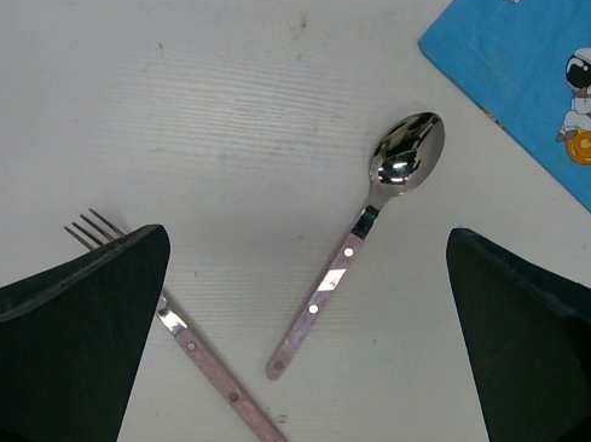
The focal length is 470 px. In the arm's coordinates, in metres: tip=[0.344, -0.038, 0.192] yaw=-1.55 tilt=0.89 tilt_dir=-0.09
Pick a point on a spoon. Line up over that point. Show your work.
Spoon: pixel (406, 156)
Going straight down, the gripper lands at: (281, 206)
Error right in the image ≈ 0.081 m
Error up in the image ≈ 0.034 m
Image right, in the arm's axes = (cos(yaw), sin(yaw)) = (cos(-1.55), sin(-1.55)) = (0.021, -1.000)
Image up, in the arm's axes = (-sin(yaw), cos(yaw)) = (1.000, 0.021)
Move = error right * image right + error up * image up = 0.081 * (0.021, -1.000) + 0.034 * (1.000, 0.021) = (0.036, -0.080) m
New position = tip + move = (0.344, -0.038) + (0.036, -0.080) = (0.380, -0.118) m
Distance to move = sqrt(0.036^2 + (-0.080)^2) = 0.088 m
Lined up before moving (within 0.02 m)? 0.088 >= 0.02, so no
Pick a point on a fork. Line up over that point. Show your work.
Fork: pixel (100, 232)
Going straight down, the gripper lands at: (281, 206)
Error right in the image ≈ -0.118 m
Error up in the image ≈ -0.018 m
Image right, in the arm's axes = (cos(yaw), sin(yaw)) = (cos(-1.55), sin(-1.55)) = (0.021, -1.000)
Image up, in the arm's axes = (-sin(yaw), cos(yaw)) = (1.000, 0.021)
Move = error right * image right + error up * image up = -0.118 * (0.021, -1.000) + (-0.018) * (1.000, 0.021) = (-0.020, 0.118) m
New position = tip + move = (0.344, -0.038) + (-0.020, 0.118) = (0.324, 0.080) m
Distance to move = sqrt((-0.020)^2 + 0.118^2) = 0.120 m
Lined up before moving (within 0.02 m)? 0.120 >= 0.02, so no
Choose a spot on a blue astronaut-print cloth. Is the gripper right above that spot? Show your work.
Blue astronaut-print cloth: pixel (578, 36)
Going straight down, the gripper lands at: (281, 206)
Error right in the image ≈ 0.214 m
Error up in the image ≈ 0.125 m
Image right, in the arm's axes = (cos(yaw), sin(yaw)) = (cos(-1.55), sin(-1.55)) = (0.021, -1.000)
Image up, in the arm's axes = (-sin(yaw), cos(yaw)) = (1.000, 0.021)
Move = error right * image right + error up * image up = 0.214 * (0.021, -1.000) + 0.125 * (1.000, 0.021) = (0.129, -0.211) m
New position = tip + move = (0.344, -0.038) + (0.129, -0.211) = (0.473, -0.249) m
Distance to move = sqrt(0.129^2 + (-0.211)^2) = 0.247 m
Lined up (within 0.02 m)? 0.247 >= 0.02, so no
